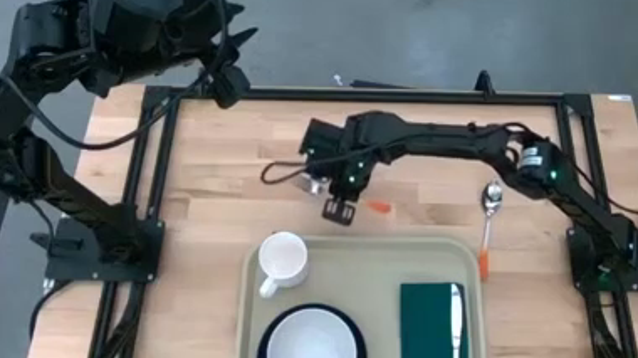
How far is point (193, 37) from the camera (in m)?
0.573
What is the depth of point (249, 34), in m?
0.672
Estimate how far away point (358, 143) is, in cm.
81.9
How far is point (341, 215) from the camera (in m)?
0.942
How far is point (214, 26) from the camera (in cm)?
56.3
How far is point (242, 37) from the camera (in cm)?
66.1
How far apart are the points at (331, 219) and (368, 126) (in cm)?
20.6
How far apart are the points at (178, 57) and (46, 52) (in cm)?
13.2
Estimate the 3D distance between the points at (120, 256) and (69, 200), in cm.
20.4
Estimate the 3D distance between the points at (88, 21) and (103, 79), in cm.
6.2
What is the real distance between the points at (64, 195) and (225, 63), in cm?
33.3
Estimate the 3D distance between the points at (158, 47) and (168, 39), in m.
0.015
